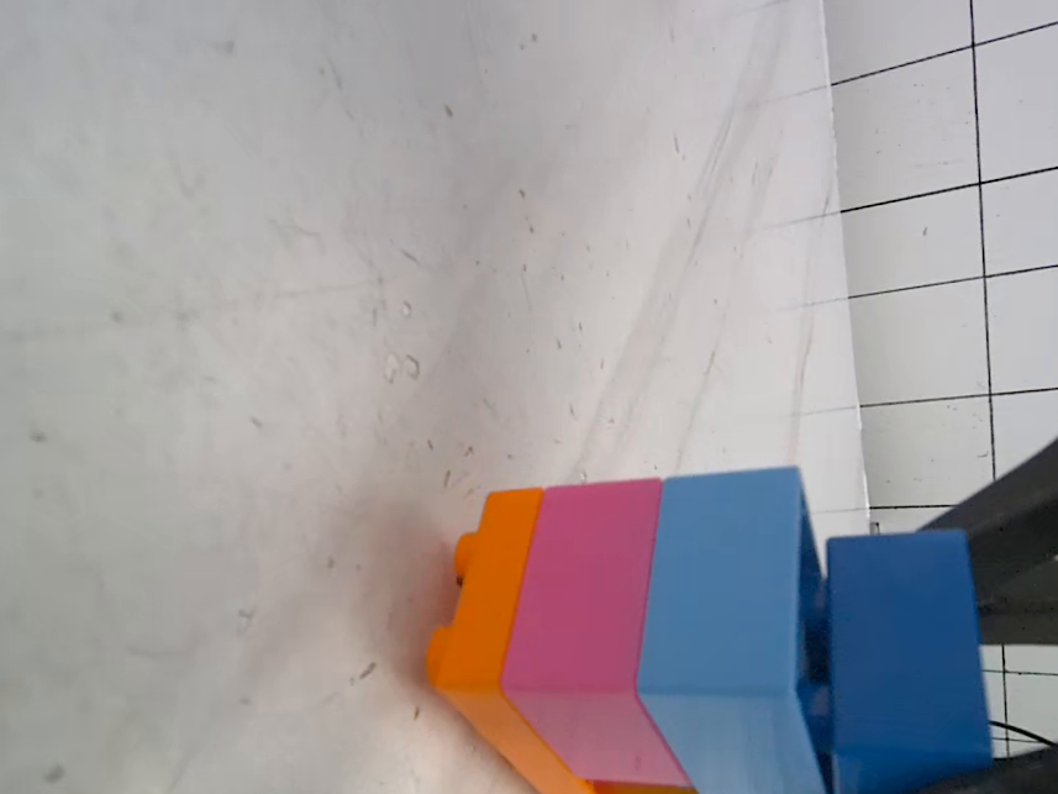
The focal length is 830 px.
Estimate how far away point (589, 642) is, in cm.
11.2
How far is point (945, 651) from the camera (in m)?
0.11
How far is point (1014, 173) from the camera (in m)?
0.57
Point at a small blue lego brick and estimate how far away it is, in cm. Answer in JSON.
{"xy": [908, 666], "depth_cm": 11.2}
